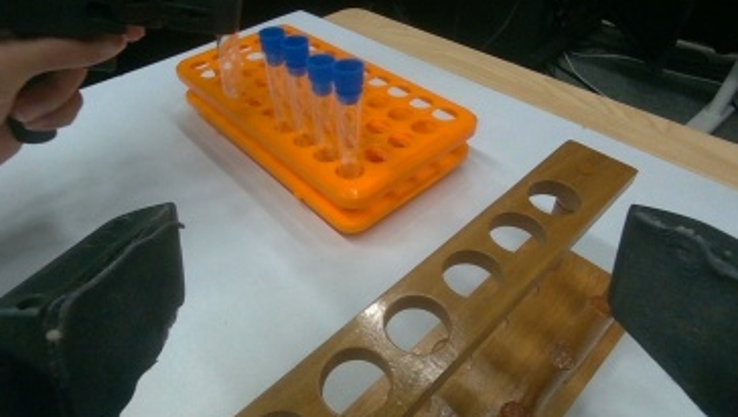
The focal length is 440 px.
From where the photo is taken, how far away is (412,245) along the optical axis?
0.290 m

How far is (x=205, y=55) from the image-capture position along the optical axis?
39.2 cm

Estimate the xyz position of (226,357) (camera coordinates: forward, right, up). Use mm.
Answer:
(236, -77, -80)

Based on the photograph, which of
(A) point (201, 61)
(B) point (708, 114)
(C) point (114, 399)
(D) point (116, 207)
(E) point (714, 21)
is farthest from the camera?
(E) point (714, 21)

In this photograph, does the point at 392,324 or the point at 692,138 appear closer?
the point at 392,324

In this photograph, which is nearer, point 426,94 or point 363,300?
point 363,300

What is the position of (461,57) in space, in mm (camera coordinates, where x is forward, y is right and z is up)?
(520, 108, 179)

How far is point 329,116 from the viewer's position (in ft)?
0.845

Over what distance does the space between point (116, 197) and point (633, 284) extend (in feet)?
1.120

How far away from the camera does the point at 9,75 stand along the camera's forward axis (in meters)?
0.202

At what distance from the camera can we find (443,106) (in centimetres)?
32.1

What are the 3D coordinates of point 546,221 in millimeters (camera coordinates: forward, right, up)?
(187, 74, -5)

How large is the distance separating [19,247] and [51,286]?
0.998ft

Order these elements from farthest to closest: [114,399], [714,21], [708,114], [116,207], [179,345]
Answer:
1. [714,21]
2. [708,114]
3. [116,207]
4. [179,345]
5. [114,399]

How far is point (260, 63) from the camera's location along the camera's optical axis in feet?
1.237

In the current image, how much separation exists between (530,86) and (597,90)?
138.1 centimetres

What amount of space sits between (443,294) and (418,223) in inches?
5.68

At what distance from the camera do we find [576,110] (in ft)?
1.438

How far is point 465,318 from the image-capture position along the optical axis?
155 mm

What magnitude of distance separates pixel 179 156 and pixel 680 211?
37.9cm

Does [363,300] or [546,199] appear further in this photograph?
[546,199]

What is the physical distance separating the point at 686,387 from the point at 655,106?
5.897ft

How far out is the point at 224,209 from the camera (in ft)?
1.038
